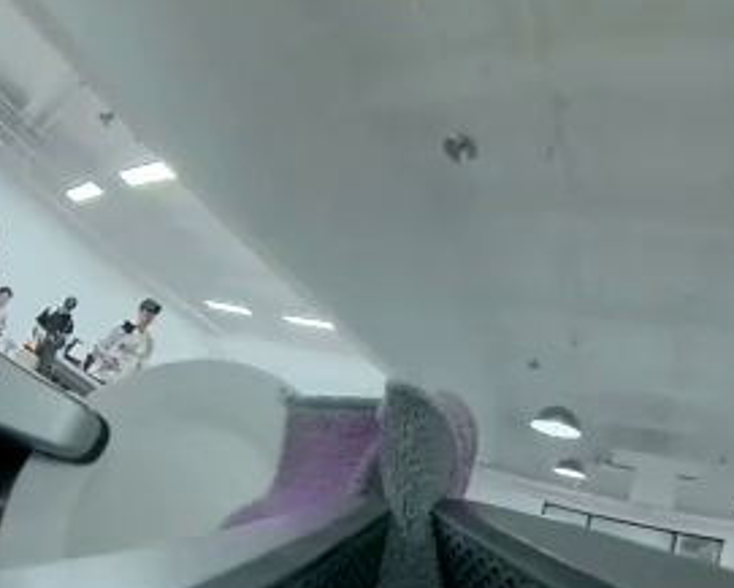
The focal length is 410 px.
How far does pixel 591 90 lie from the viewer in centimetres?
228.1

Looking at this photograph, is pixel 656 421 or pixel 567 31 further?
pixel 656 421

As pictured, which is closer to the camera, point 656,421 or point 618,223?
point 618,223

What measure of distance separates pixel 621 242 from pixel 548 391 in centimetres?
312.6

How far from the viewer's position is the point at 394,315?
389.6cm

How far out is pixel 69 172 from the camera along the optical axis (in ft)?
18.379

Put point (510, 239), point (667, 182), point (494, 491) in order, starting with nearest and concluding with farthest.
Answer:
point (667, 182), point (510, 239), point (494, 491)

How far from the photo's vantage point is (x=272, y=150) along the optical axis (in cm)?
256.4

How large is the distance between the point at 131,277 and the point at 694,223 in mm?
7810

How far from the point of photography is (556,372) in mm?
5225

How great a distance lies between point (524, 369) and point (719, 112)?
4.178 m

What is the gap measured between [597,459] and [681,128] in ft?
17.103

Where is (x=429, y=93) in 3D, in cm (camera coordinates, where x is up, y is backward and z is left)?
(147.7, -282.0, -43.4)

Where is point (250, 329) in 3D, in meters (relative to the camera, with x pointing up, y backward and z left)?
(-0.631, -7.381, 2.122)

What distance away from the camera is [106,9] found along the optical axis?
5.288 feet

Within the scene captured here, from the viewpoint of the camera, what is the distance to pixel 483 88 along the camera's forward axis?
2618 millimetres

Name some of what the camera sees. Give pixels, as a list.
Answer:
- plate (188, 443)

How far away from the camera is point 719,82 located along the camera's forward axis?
5.824ft
